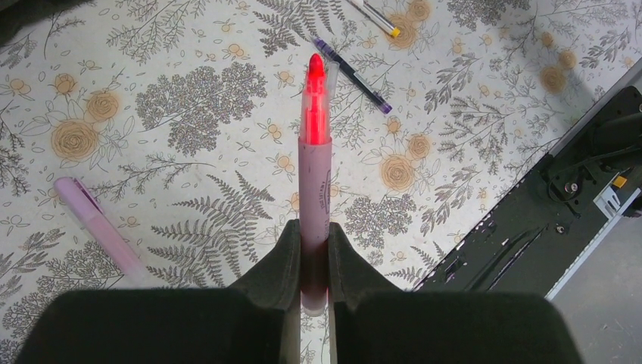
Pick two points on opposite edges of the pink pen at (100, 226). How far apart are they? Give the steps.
Physical span ~ 11.2 cm
Edges: (61, 178), (142, 277)
Apparent span = sqrt((142 - 61)**2 + (277 - 178)**2) = 128 px
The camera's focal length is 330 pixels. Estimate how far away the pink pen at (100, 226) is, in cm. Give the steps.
Distance from the camera = focal length * physical span / apparent span = 330 * 11.2 / 128 = 28.9 cm
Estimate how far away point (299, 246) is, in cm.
11.2
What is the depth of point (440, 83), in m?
0.391
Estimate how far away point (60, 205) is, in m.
0.296
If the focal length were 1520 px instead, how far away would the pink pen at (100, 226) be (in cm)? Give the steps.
Distance from the camera = focal length * physical span / apparent span = 1520 * 11.2 / 128 = 133.0 cm
